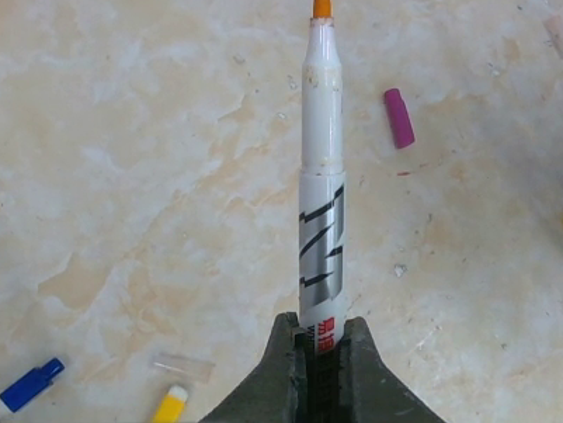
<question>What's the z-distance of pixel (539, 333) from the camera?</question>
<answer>Approx. 36.3 cm</answer>
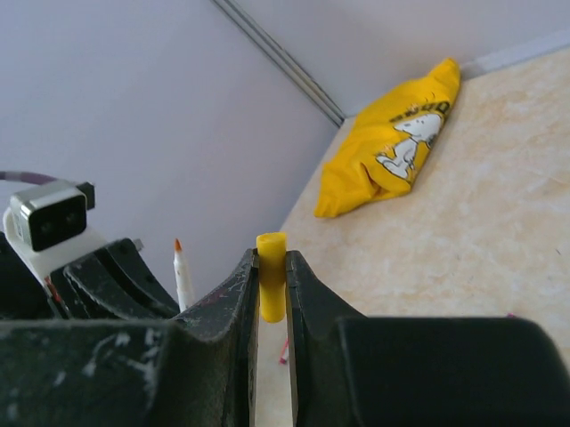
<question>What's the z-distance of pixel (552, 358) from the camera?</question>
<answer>Approx. 3.3 cm</answer>
